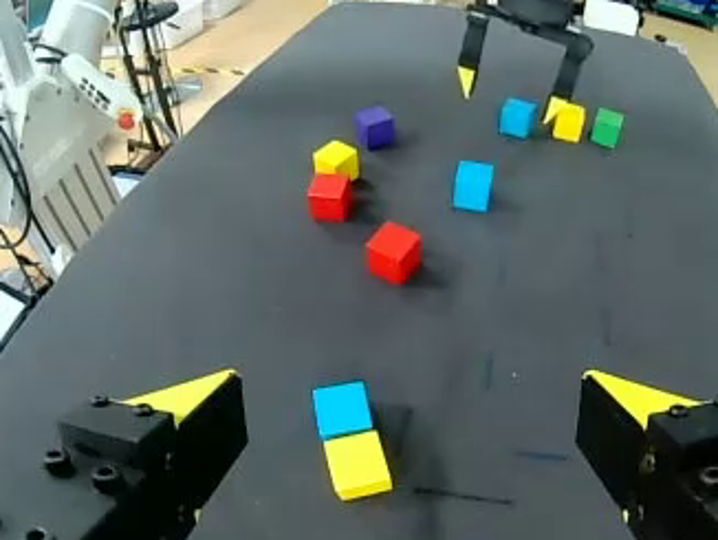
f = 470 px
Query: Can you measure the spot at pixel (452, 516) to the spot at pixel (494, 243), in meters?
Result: 0.221
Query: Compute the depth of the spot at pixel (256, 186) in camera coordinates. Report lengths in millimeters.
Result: 444
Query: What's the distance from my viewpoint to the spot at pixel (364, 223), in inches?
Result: 15.7
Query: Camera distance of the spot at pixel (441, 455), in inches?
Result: 10.4
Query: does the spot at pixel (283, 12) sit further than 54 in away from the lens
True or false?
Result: true
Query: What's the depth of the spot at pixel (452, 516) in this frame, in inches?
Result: 9.4
